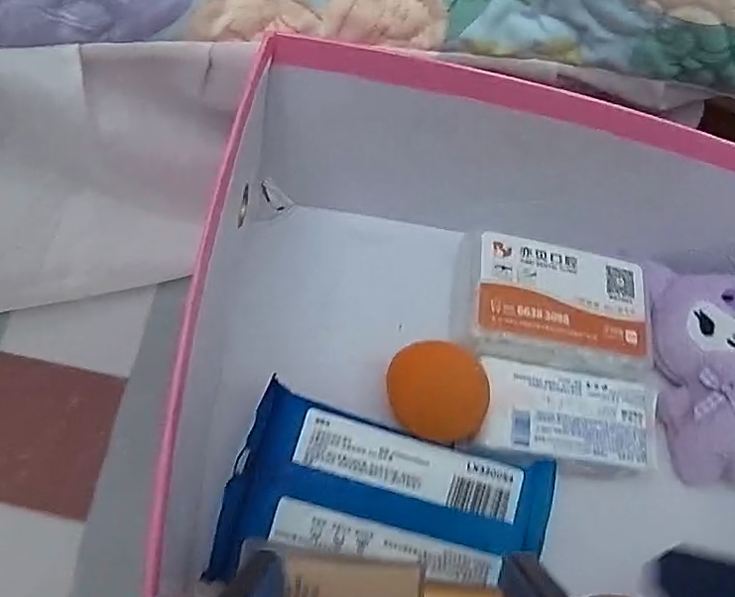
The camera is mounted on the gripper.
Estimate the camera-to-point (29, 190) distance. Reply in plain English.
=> Close to 292 mm.
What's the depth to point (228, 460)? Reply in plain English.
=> The camera is 288 mm from point (228, 460).
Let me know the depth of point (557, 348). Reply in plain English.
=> About 311 mm from the camera.
